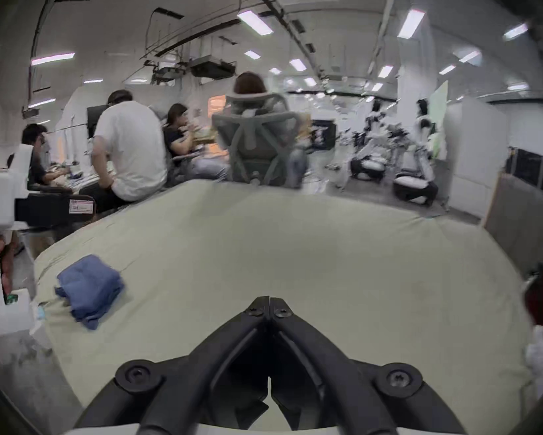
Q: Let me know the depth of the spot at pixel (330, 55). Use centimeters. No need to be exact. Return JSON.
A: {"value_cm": 517}
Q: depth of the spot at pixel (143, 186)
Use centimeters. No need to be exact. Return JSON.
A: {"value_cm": 98}
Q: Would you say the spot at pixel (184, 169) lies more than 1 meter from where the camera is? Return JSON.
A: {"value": true}
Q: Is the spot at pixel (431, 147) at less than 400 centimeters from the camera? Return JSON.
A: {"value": true}
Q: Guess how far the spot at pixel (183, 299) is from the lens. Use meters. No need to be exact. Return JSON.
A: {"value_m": 0.37}
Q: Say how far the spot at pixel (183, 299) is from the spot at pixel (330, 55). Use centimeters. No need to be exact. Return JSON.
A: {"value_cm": 830}
